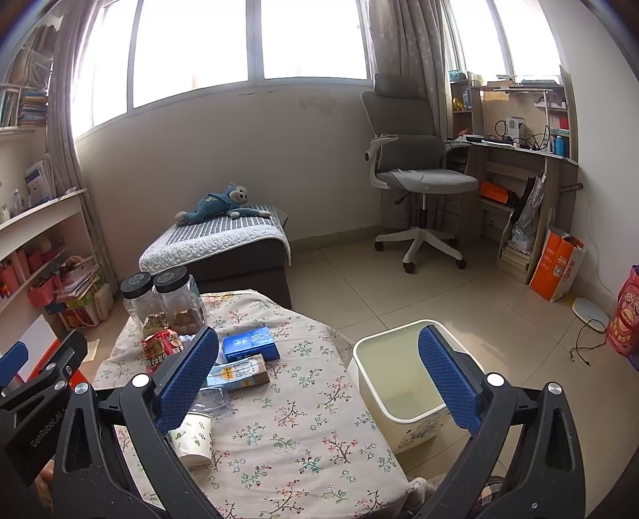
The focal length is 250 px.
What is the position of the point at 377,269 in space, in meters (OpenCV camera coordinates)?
(0.306, 0.046, 1.288)

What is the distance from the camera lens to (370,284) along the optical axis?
117.1cm

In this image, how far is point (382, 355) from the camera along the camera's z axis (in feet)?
1.699

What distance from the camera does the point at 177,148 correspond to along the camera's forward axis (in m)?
1.094

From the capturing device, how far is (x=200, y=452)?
0.778 feet

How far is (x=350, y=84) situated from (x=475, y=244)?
4.397 ft

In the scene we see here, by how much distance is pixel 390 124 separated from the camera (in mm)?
1238

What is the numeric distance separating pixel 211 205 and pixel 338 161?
80.5 cm

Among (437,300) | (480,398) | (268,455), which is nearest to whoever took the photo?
(480,398)

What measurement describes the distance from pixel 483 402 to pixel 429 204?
59.02 inches

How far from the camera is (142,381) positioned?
63 millimetres

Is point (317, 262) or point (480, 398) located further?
point (317, 262)

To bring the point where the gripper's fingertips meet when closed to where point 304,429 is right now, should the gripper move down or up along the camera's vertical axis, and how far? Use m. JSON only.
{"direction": "down", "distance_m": 0.228}

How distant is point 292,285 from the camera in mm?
1224

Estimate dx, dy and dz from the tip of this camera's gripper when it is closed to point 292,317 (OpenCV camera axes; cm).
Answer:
(-6.7, 10.3, 46.3)

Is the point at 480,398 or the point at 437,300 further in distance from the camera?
the point at 437,300

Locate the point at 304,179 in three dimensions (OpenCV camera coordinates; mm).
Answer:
(-88, -483, 1401)

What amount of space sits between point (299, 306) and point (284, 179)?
29.31 inches

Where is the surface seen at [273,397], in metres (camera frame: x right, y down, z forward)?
(-0.082, 0.241, 0.384)

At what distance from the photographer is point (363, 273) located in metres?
1.264

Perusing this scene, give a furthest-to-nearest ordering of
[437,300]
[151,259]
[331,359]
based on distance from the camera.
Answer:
1. [437,300]
2. [151,259]
3. [331,359]

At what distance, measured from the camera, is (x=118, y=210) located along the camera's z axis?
1084 millimetres

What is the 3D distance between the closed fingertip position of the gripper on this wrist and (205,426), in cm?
32.2

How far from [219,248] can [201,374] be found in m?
0.748

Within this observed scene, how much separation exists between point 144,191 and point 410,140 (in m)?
1.563

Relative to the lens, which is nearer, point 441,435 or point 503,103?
point 441,435

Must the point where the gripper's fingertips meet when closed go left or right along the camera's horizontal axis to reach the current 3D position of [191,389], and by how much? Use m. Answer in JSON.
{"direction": "left", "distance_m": 0.054}
